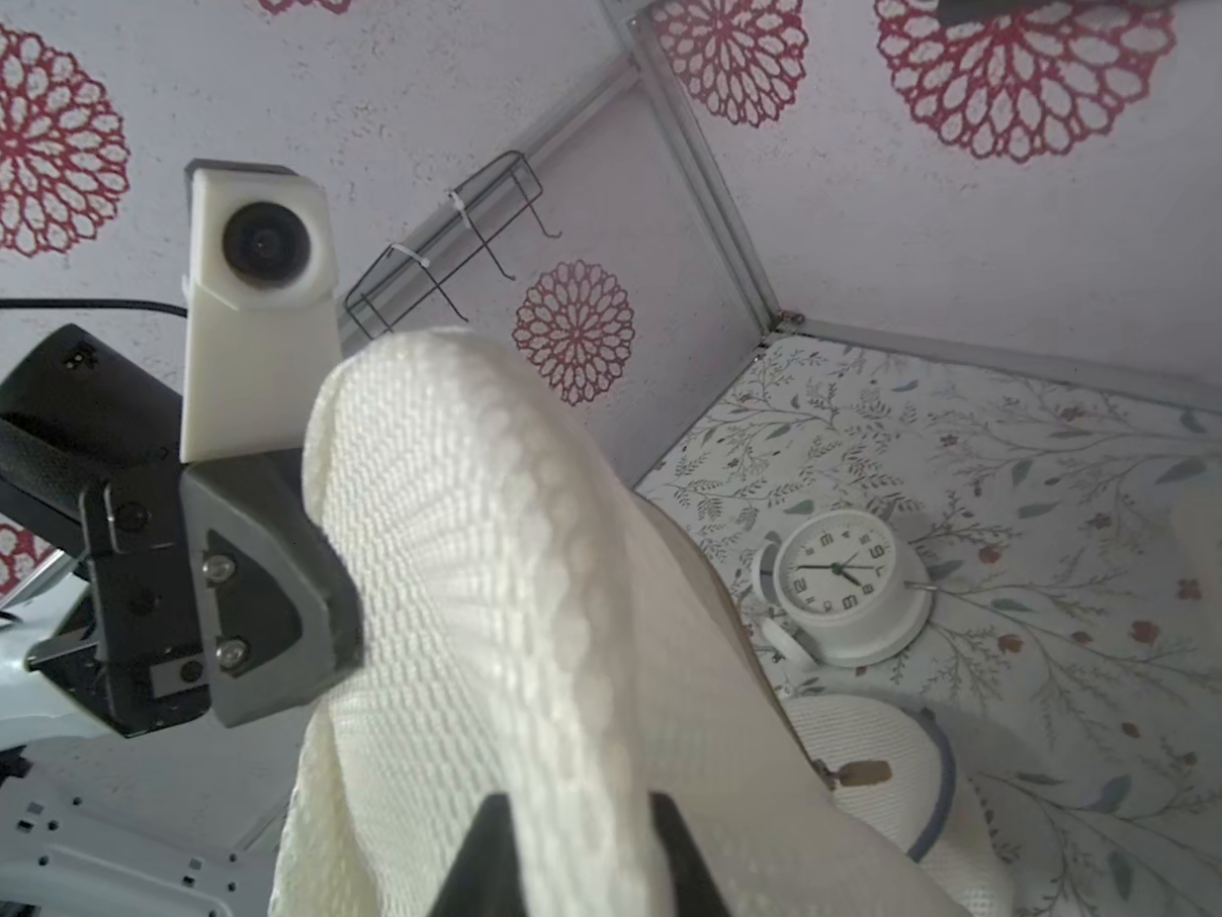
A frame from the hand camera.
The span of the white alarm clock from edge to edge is 12.1 centimetres.
